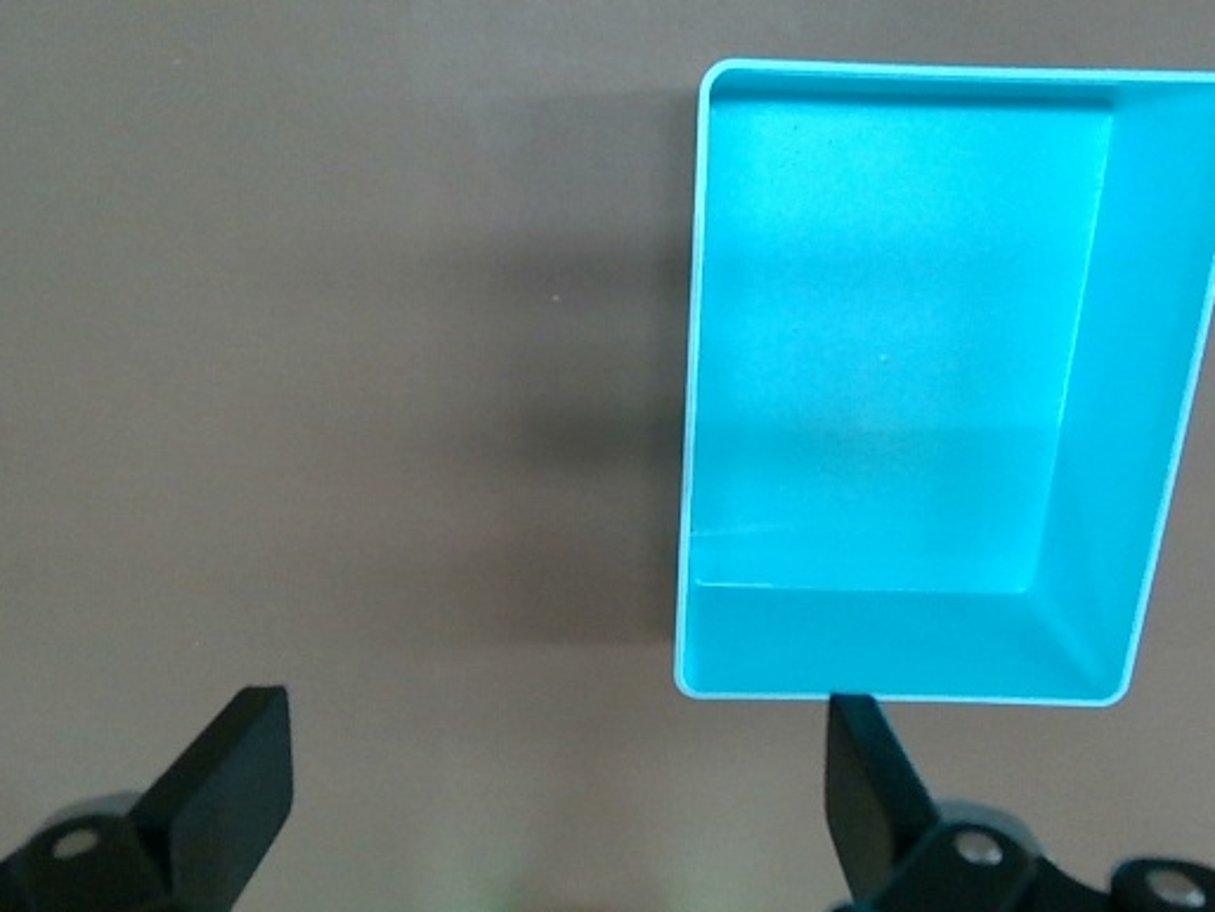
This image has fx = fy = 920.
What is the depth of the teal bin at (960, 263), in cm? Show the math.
Physical span ~ 25.4 cm
Edges: (688, 373), (1191, 394)
Span in the image = sqrt((1191 - 688)**2 + (394 - 373)**2) = 503 px
Depth = focal length * physical span / span in the image = 920 * 25.4 / 503 = 46.5 cm
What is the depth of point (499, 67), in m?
0.48
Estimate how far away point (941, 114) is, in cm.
48.8
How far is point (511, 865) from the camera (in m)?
0.64
